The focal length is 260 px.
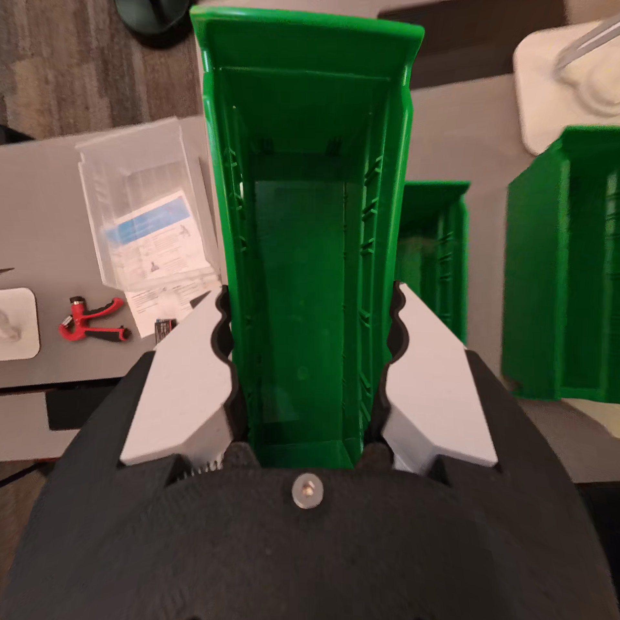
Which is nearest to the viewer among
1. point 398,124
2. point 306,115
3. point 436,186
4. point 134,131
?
point 398,124

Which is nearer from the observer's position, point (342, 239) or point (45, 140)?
point (342, 239)

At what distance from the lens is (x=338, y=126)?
7.03 inches

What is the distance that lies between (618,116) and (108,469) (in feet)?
2.03

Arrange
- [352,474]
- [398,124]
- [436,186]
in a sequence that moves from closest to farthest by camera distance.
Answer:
[352,474] → [398,124] → [436,186]

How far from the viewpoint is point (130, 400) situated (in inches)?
2.78

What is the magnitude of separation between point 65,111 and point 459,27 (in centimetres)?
182.3

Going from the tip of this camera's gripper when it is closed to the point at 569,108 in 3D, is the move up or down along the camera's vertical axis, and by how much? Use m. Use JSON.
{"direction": "up", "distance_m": 0.258}

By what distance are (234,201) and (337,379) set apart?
158mm

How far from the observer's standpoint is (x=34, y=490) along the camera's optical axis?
136.4 cm

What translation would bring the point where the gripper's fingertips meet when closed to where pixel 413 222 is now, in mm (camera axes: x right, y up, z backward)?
(145, 107, -212)

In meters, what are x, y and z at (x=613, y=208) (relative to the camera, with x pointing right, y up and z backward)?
(0.353, 0.118, -0.302)

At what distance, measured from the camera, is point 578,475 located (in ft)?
1.18

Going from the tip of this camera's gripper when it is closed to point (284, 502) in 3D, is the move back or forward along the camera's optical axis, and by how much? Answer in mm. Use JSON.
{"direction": "back", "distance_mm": 104}

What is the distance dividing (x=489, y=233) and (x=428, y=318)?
35.3cm

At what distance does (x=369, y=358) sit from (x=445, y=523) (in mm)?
122

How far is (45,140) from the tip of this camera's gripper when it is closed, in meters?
0.87

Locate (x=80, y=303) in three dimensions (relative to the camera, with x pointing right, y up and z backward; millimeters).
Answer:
(-526, 16, -596)

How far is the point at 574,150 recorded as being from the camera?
29.0cm

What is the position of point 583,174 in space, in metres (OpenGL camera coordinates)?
(0.344, 0.170, -0.327)

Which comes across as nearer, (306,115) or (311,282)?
(306,115)

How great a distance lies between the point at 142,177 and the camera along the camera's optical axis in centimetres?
60.0

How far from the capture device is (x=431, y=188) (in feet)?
0.91

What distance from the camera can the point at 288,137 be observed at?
0.19 metres

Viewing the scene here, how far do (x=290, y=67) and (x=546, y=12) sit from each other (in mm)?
494

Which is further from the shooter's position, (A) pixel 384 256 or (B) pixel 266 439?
(B) pixel 266 439

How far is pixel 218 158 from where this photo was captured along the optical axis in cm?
12.1
